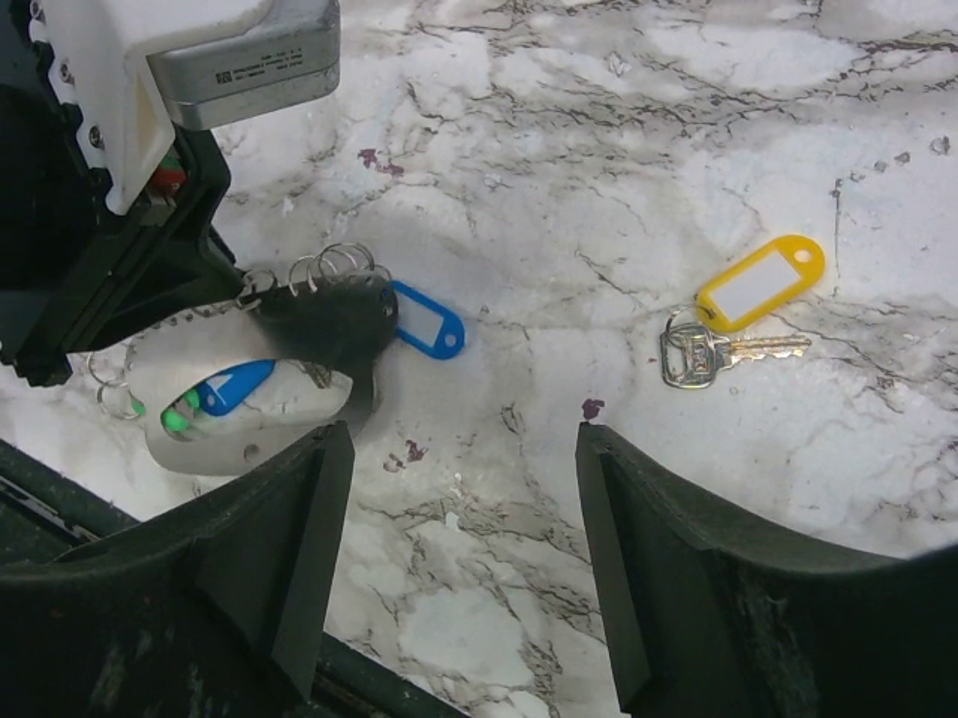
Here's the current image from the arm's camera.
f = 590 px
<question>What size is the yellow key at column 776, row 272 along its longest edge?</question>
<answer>The estimated length of the yellow key at column 776, row 272 is 0.048m.</answer>
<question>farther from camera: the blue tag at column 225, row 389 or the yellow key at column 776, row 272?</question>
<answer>For the blue tag at column 225, row 389 versus the yellow key at column 776, row 272, the deeper object is the blue tag.</answer>
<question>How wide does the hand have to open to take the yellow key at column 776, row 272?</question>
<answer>A grasp on the yellow key at column 776, row 272 requires a jaw opening of about 0.021m.</answer>
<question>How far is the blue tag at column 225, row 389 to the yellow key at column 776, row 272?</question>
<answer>The real-world distance between the blue tag at column 225, row 389 and the yellow key at column 776, row 272 is approximately 0.245m.</answer>
